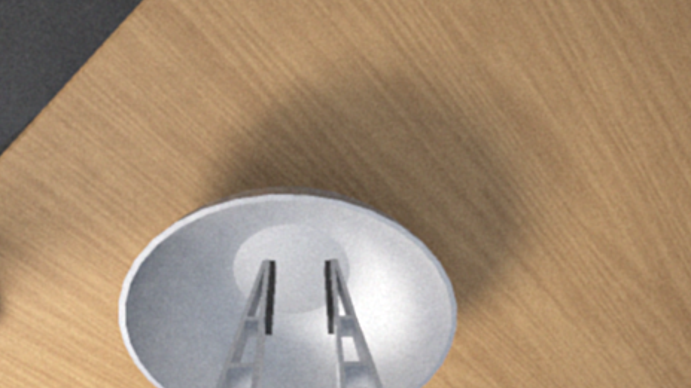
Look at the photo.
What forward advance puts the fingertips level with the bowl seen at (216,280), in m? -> Roughly 0.112 metres.
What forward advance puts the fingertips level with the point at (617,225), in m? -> Roughly 0.115 metres.
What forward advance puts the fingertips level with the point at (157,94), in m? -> Roughly 0.116 metres.
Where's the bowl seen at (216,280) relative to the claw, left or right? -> Left.
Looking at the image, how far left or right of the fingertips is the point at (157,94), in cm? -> Left 7.7 centimetres.
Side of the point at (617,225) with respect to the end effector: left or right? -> Right.
